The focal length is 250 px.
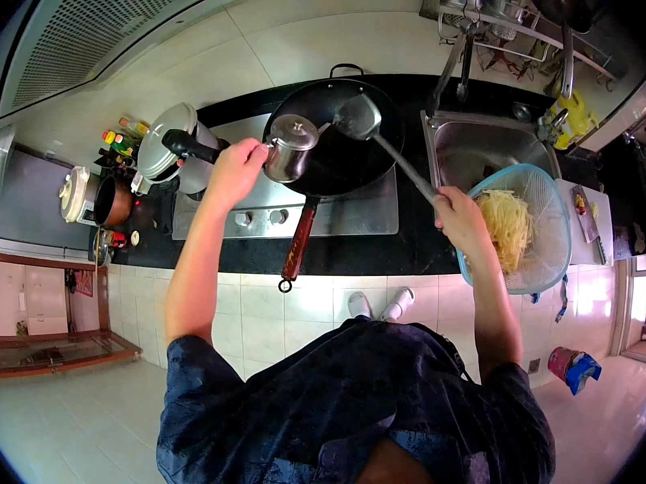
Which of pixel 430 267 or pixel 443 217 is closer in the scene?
pixel 443 217

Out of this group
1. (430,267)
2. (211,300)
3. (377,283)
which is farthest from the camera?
(377,283)

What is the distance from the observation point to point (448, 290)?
1.241m

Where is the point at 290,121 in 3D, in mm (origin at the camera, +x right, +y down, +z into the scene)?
(-53, -199, 372)

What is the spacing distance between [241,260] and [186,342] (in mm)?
435

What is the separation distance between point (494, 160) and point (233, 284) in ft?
5.110

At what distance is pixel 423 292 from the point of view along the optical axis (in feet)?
4.096

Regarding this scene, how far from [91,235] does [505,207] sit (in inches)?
72.39

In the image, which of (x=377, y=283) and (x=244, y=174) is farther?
(x=377, y=283)

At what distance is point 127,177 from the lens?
0.829 metres

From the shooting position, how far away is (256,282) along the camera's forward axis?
58.52 inches

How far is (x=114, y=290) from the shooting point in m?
1.784

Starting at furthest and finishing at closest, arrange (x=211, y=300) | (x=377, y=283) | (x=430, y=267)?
1. (x=377, y=283)
2. (x=430, y=267)
3. (x=211, y=300)

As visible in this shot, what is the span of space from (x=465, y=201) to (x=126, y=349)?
8.657 ft

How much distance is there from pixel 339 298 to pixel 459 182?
2.873 feet

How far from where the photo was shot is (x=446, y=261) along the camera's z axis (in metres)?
0.600

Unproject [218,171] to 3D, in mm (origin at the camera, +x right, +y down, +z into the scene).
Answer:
(-154, -104, 333)

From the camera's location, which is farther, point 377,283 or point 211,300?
point 377,283

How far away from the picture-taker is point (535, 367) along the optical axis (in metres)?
0.958

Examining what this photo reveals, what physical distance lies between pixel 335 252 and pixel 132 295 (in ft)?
6.889

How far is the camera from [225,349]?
1.437 m

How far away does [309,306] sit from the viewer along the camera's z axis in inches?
54.75

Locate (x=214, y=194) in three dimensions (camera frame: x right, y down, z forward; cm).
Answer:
(-15.3, -6.8, 32.3)
